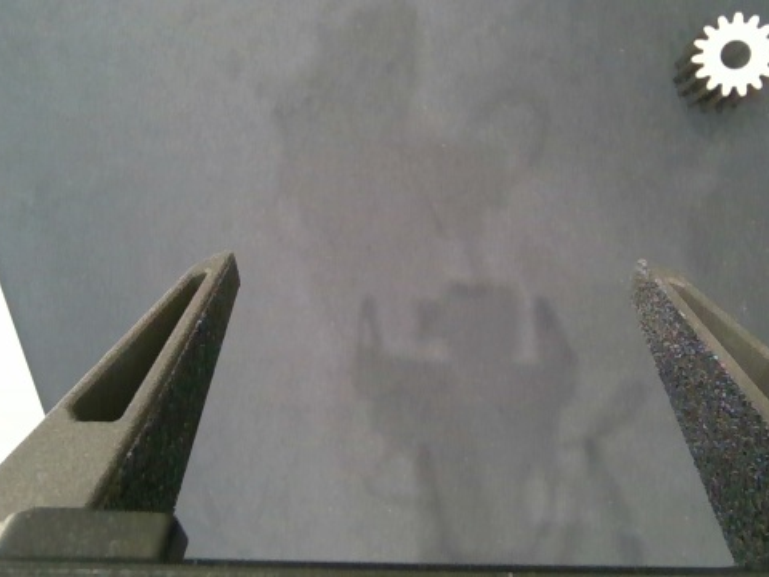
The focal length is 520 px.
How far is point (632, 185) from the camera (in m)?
0.297
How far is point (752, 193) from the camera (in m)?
0.288
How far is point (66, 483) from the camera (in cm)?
6.6
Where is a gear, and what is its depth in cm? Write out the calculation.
Position in the image: (731, 56)
Edges: (698, 37), (759, 88)
Size in the image = √((759 - 698)² + (88 - 37)²) = 80 px
True size ≈ 4.1 cm
Distance = focal length × true size / size in the image = 520 × 4.1 / 80 = 26.6 cm
